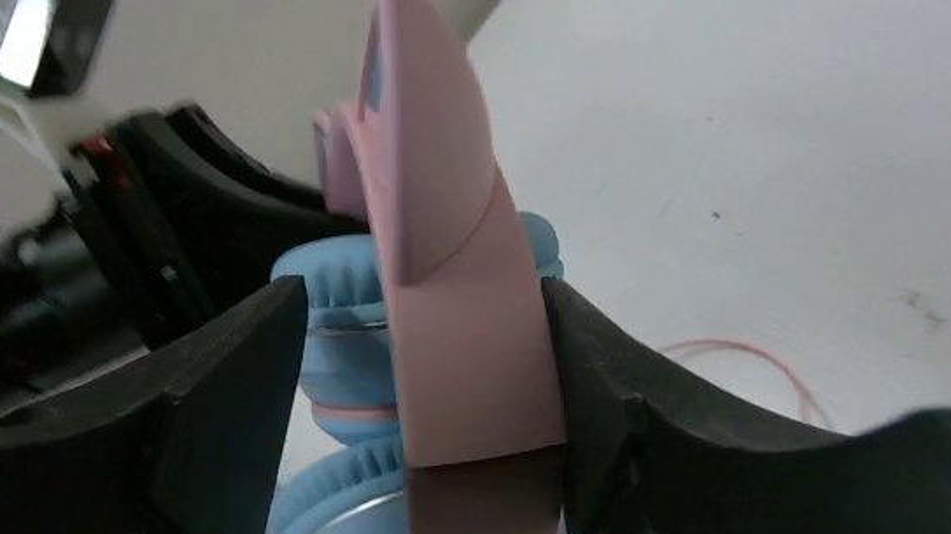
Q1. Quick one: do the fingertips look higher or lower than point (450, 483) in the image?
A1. Higher.

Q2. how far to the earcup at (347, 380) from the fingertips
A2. roughly 1.3 inches

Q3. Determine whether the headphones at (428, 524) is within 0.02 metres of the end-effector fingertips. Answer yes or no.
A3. No.

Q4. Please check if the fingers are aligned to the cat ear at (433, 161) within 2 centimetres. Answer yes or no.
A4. No.

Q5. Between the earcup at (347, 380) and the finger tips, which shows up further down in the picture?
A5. The earcup at (347, 380).

